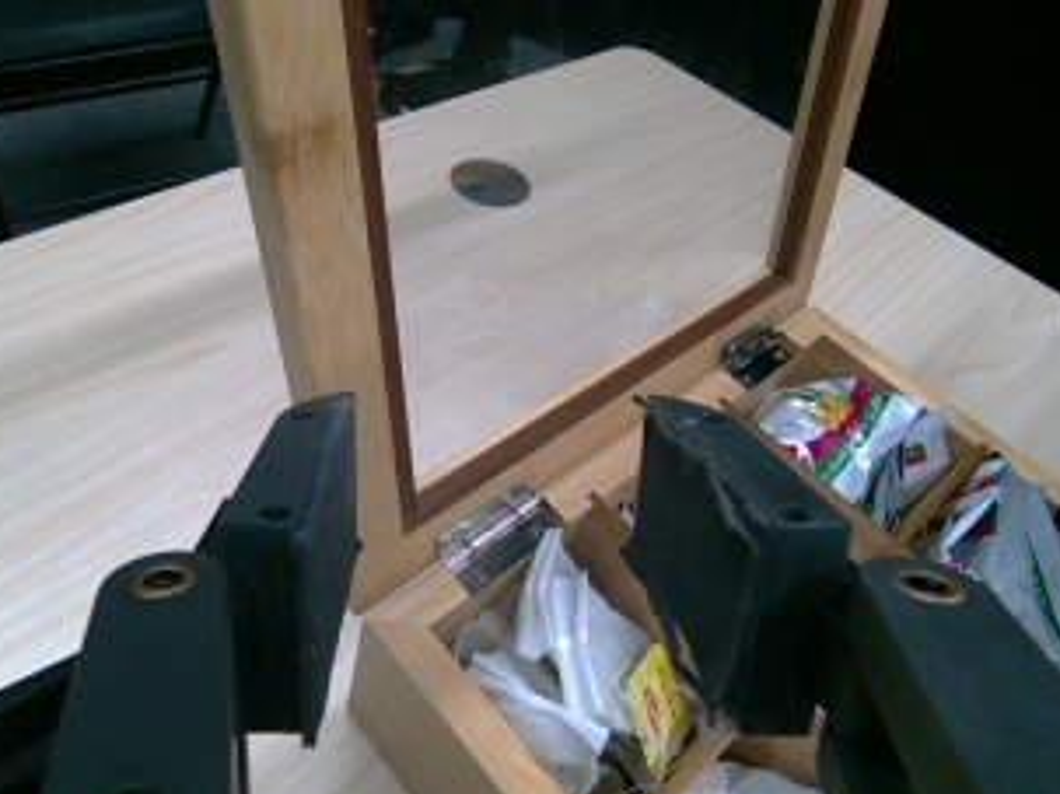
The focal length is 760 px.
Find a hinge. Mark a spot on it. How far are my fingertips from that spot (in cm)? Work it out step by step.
Where the fingertips would meet: at (501, 470), depth: about 11.4 cm
Hinge: at (491, 540), depth: about 21.7 cm
Ahead = object depth - fingertip depth = 21.7 - 11.4 = 10.3 cm
Right of the fingertips: about 0.6 cm
Down from the fingertips: about 2.7 cm
Distance = sqrt(ahead^2 + right^2 + down^2) = sqrt(10.3^2 + 0.6^2 + 2.7^2) = 10.7 cm
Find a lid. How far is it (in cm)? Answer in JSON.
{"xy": [526, 239], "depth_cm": 19.5}
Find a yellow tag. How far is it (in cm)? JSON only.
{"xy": [655, 704], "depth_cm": 20.7}
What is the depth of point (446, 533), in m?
0.21
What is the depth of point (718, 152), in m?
0.23
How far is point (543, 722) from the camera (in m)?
0.19
